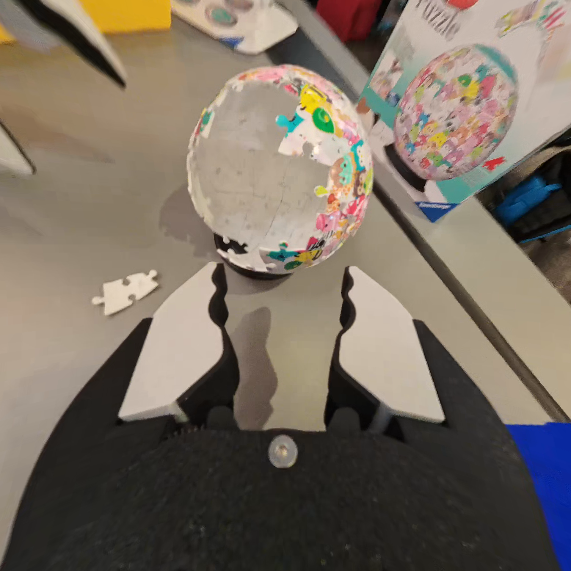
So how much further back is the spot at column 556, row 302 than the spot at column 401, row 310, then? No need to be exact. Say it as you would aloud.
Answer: Twenty-four centimetres.
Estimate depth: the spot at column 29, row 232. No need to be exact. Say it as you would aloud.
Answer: Eighteen centimetres.
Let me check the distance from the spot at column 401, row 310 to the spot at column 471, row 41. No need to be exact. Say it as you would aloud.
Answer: Twenty-nine centimetres.
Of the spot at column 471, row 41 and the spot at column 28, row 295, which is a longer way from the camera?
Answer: The spot at column 471, row 41.
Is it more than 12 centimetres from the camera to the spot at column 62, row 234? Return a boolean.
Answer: True
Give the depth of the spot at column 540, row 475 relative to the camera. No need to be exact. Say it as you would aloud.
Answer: Sixteen centimetres.
